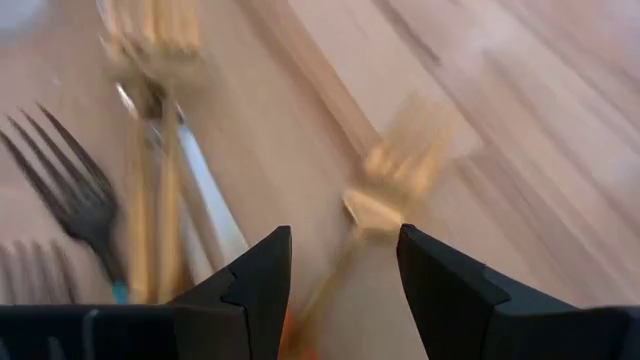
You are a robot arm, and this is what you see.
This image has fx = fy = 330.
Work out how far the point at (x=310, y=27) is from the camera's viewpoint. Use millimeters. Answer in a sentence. From the viewpoint of this photo, the point at (x=310, y=27) is 180 mm away.
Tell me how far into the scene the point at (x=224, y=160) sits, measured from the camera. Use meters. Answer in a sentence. From the viewpoint of this photo, the point at (x=224, y=160) is 0.140 m away.
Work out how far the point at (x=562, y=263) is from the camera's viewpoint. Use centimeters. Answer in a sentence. From where the picture was taken, the point at (x=562, y=263) is about 12.2 cm away.
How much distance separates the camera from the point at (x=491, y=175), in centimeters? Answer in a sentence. From the viewpoint of this photo, the point at (x=491, y=175) is 13.9 cm away.
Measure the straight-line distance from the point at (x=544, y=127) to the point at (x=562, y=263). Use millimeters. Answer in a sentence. The distance from the point at (x=544, y=127) to the point at (x=562, y=263) is 65 mm.
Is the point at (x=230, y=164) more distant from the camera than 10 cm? yes
